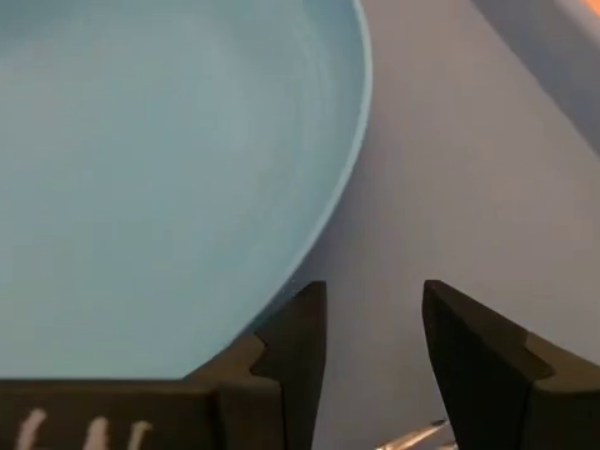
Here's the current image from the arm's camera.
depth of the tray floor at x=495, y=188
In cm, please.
13.8

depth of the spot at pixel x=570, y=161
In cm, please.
13.8

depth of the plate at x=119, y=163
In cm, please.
16.2

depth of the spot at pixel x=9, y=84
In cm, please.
18.5

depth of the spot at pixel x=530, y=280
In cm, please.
12.2

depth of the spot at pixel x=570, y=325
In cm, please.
11.4

